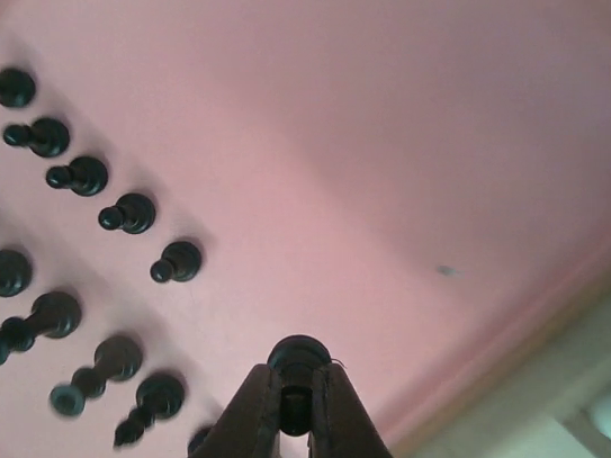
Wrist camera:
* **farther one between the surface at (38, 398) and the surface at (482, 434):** The surface at (38, 398)
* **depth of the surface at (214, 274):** 170mm
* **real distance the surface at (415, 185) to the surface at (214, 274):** 83mm
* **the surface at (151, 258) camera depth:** 172mm
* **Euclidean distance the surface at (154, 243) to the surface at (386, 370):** 102mm
